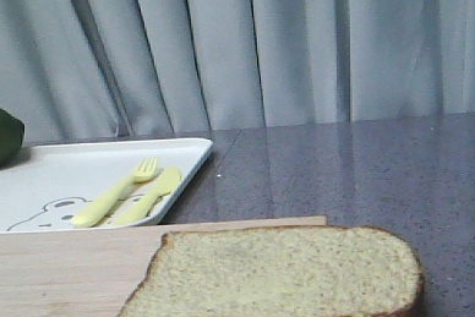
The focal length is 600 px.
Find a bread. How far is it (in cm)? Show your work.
Position in the image: (223, 294)
Opposite edges: (125, 302), (422, 286)
Size in pixels = √((422 - 125)² + (302 - 286)²) = 297 px
True size ≈ 14.0 cm
Depth = focal length × true size / size in pixels = 600 × 14.0 / 297 = 28.3 cm
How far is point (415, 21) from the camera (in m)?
0.704
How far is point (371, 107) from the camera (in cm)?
74.5
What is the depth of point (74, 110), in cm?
78.3
